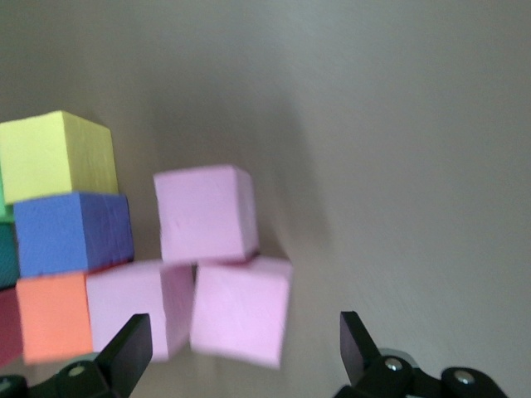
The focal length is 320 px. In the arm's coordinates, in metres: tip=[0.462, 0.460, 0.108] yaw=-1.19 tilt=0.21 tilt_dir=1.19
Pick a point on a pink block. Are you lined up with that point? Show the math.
Pink block: at (241, 307)
Where the gripper would land: (261, 292)
Offset right in the picture: about -0.015 m
Offset up in the picture: about -0.010 m
Picture right, in the arm's axes = (cos(yaw), sin(yaw)) = (cos(-1.19), sin(-1.19)) = (0.372, -0.928)
Picture up, in the arm's axes = (-sin(yaw), cos(yaw)) = (0.928, 0.372)
Move = offset right * picture right + offset up * picture up = -0.015 * (0.372, -0.928) + (-0.010) * (0.928, 0.372) = (-0.015, 0.010) m
Target = tip + move = (0.462, 0.460) + (-0.015, 0.010) = (0.447, 0.470) m
Length of the move = sqrt((-0.015)^2 + 0.010^2) = 0.018 m
Lined up (within 0.02 m)? 0.018 < 0.02, so yes
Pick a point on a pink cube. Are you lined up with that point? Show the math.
Pink cube: at (155, 288)
Where the gripper would land: (261, 292)
Offset right in the picture: about -0.075 m
Offset up in the picture: about 0.000 m
Picture right, in the arm's axes = (cos(yaw), sin(yaw)) = (cos(-1.19), sin(-1.19)) = (0.372, -0.928)
Picture up, in the arm's axes = (-sin(yaw), cos(yaw)) = (0.928, 0.372)
Move = offset right * picture right + offset up * picture up = -0.075 * (0.372, -0.928) + 0.000 * (0.928, 0.372) = (-0.028, 0.070) m
Target = tip + move = (0.462, 0.460) + (-0.028, 0.070) = (0.434, 0.530) m
Length of the move = sqrt((-0.028)^2 + 0.070^2) = 0.075 m
Lined up (within 0.02 m)? 0.075 >= 0.02, so no
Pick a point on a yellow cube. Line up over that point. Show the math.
Yellow cube: at (56, 152)
Where the gripper would land: (261, 292)
Offset right in the picture: about -0.158 m
Offset up in the picture: about 0.099 m
Picture right, in the arm's axes = (cos(yaw), sin(yaw)) = (cos(-1.19), sin(-1.19)) = (0.372, -0.928)
Picture up, in the arm's axes = (-sin(yaw), cos(yaw)) = (0.928, 0.372)
Move = offset right * picture right + offset up * picture up = -0.158 * (0.372, -0.928) + 0.099 * (0.928, 0.372) = (0.033, 0.183) m
Target = tip + move = (0.462, 0.460) + (0.033, 0.183) = (0.495, 0.643) m
Length of the move = sqrt(0.033^2 + 0.183^2) = 0.186 m
Already lined up (within 0.02 m)? 0.186 >= 0.02, so no
